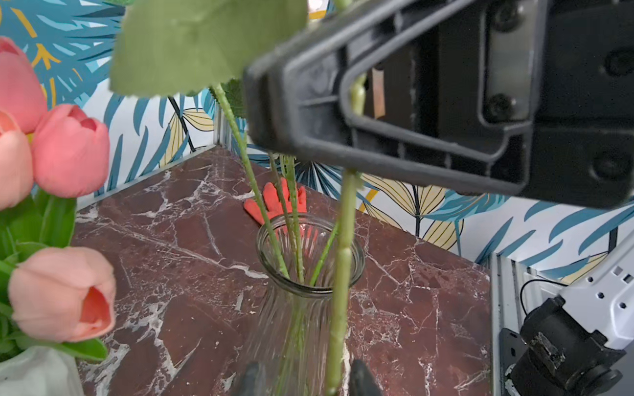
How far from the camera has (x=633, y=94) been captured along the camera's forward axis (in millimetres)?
85

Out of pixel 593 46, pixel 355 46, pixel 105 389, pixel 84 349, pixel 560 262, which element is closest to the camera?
pixel 355 46

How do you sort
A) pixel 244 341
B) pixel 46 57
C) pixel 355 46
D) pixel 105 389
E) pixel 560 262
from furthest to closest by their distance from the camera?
pixel 560 262 > pixel 46 57 > pixel 244 341 > pixel 105 389 > pixel 355 46

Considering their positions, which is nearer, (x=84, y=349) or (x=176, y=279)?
(x=84, y=349)

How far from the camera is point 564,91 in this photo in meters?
0.094

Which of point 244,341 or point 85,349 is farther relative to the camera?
point 244,341

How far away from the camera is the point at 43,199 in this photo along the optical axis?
7.35 inches

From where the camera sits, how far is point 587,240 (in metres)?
0.665

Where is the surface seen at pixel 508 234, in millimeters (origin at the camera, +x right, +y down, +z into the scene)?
(405, 72, 720)

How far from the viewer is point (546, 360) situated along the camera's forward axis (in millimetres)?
408

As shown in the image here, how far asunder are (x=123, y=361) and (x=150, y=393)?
0.055 meters

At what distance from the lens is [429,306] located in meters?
0.576

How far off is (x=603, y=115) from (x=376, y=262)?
56.6cm

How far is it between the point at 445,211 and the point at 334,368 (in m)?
0.737

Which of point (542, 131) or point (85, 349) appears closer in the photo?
point (542, 131)

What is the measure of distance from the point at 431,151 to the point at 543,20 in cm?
4.5

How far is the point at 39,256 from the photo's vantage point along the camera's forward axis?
12.6 cm

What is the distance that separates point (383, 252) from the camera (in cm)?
66.8

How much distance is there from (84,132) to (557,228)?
2.600ft

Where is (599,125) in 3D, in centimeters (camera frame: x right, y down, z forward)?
(7.4, -1.8, 8.8)

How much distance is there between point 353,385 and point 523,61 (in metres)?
0.089

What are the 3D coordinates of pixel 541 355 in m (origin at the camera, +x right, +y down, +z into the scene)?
(0.269, 0.176, 0.412)

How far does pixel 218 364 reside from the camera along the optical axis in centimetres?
41.8
